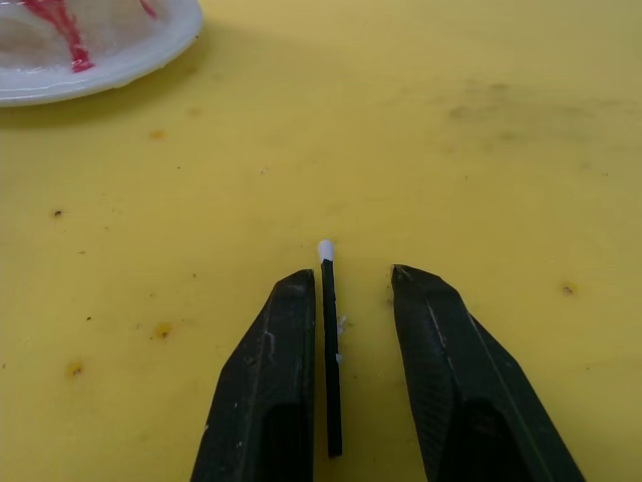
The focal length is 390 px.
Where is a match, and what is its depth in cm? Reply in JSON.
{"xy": [330, 346], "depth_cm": 9.2}
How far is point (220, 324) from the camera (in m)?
0.095
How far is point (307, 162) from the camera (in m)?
0.133
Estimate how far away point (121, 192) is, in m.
0.122
